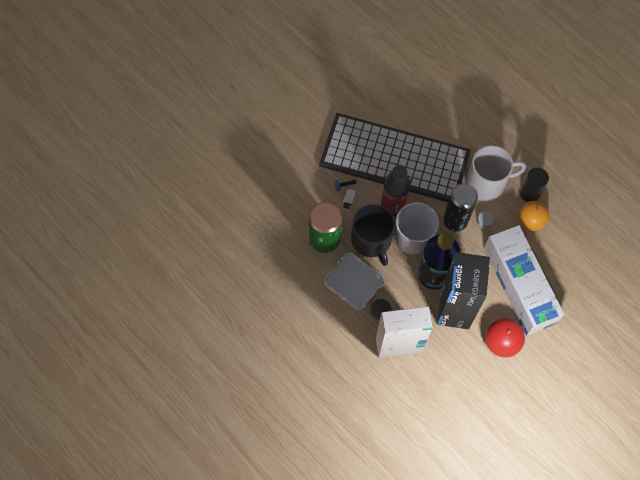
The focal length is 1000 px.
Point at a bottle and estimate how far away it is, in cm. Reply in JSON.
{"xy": [437, 260], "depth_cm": 189.9}
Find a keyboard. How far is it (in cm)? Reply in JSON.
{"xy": [391, 148], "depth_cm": 212.9}
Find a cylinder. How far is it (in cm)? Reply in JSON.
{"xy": [534, 184], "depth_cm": 203.2}
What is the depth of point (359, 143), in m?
2.132
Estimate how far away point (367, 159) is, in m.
2.119
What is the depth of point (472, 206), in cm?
196.1
